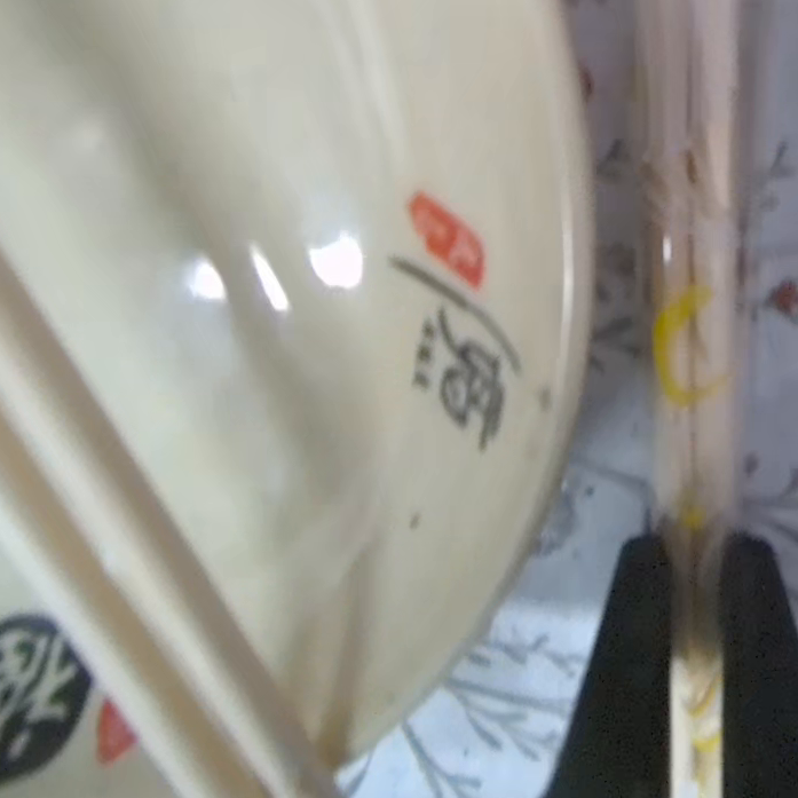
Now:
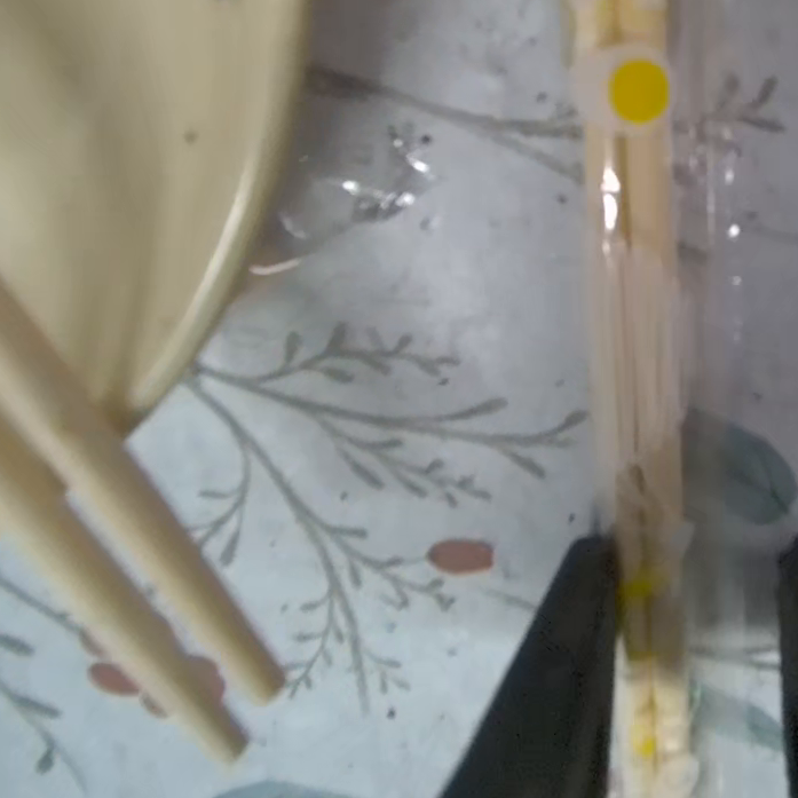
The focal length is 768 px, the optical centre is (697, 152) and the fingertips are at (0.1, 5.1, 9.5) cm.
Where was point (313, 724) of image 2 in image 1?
out of view
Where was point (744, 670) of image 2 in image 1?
out of view
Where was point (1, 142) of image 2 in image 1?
[225, 466]
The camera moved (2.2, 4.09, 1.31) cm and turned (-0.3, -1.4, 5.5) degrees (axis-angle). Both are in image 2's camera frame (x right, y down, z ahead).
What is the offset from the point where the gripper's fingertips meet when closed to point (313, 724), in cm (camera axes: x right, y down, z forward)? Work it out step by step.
Same point in image 1: out of view, so can't triangulate
Depth by eye ≈ 10.7 cm
Right of the camera ≈ -5.4 cm
Down from the camera ≈ 7.5 cm
Offset = (right, down, depth) - fingertips = (-5.4, 7.5, 10.7) - (0.1, 5.1, 9.5) = (-5.5, 2.4, 1.2) cm
Is that point where the fingertips would close? no
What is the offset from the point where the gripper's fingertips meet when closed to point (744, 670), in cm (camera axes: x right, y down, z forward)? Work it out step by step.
Same point in image 1: out of view, so can't triangulate
Depth by eye ≈ 10.2 cm
Right of the camera ≈ 0.6 cm
Down from the camera ≈ 6.4 cm
Offset = (right, down, depth) - fingertips = (0.6, 6.4, 10.2) - (0.1, 5.1, 9.5) = (0.5, 1.3, 0.7) cm
Is that point where the fingertips would close? maybe
